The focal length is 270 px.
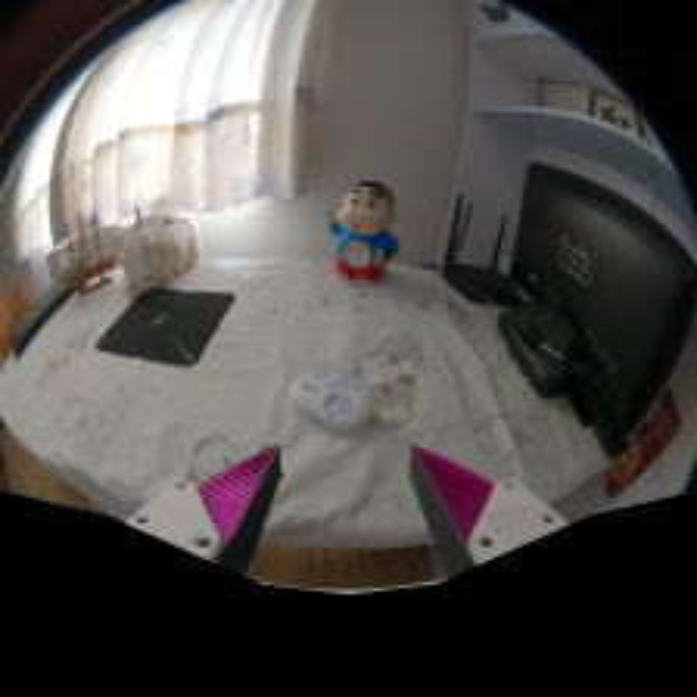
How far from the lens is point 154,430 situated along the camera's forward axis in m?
0.26

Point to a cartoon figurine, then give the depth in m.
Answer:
[368,234], 0.511 m

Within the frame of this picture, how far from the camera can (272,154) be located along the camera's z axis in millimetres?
635

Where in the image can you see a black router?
(483,284)

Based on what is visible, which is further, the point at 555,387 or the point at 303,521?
the point at 555,387

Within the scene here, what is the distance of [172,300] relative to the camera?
0.47 m

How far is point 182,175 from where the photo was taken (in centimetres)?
56.5

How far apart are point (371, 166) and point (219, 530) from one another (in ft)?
2.96

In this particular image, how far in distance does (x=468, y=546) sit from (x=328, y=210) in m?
0.61

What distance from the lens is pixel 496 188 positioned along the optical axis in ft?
2.27

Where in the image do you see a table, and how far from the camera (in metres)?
(188, 421), 0.283 metres

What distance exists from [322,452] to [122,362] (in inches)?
13.89

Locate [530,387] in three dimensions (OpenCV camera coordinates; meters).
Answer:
(0.322, 0.071, 0.401)

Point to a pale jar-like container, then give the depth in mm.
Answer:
[157,247], 454 mm

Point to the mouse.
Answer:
[325,396]

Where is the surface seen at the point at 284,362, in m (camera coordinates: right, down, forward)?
(-0.092, 0.022, 0.382)

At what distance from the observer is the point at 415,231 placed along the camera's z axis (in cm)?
84.6

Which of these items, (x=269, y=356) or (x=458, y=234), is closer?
(x=269, y=356)

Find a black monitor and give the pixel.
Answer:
(602, 266)

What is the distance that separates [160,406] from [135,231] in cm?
44.7

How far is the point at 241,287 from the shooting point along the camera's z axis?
1.728 ft

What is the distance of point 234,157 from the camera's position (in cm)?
54.5
